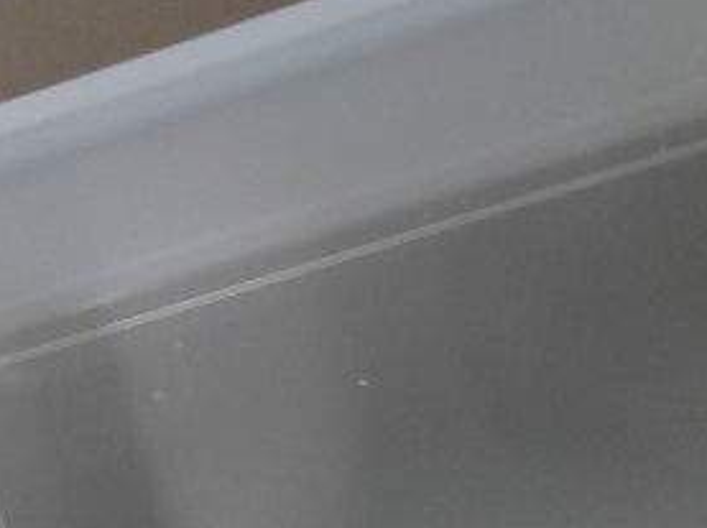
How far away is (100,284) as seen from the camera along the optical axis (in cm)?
26.3

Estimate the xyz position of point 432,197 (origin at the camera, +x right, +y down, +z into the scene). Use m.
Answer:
(0.017, -0.014, 0.266)

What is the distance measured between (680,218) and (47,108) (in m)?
0.150

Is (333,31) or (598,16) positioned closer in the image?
(333,31)

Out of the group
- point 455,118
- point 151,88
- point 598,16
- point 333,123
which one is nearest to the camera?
point 151,88

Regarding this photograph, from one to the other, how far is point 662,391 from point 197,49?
13.8 cm

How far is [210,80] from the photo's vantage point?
0.169m

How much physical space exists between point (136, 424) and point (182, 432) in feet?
0.035

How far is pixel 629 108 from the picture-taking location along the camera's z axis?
26.8cm

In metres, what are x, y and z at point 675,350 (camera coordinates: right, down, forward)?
(0.067, 0.019, 0.260)

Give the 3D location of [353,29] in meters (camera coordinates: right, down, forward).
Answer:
(0.000, -0.032, 0.169)

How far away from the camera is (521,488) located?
0.839 feet

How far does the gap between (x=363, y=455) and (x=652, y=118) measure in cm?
9.4

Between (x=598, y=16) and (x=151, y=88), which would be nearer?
(x=151, y=88)

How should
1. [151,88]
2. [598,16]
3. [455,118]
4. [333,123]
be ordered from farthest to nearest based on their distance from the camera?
[455,118]
[333,123]
[598,16]
[151,88]

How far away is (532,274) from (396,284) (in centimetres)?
2.9

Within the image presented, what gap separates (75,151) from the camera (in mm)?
175

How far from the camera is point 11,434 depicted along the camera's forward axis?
0.851 feet

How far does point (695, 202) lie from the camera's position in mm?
265

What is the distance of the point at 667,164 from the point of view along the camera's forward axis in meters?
0.267

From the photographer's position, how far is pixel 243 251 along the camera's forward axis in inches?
10.43

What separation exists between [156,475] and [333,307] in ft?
0.177

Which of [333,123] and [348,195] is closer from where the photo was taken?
[333,123]
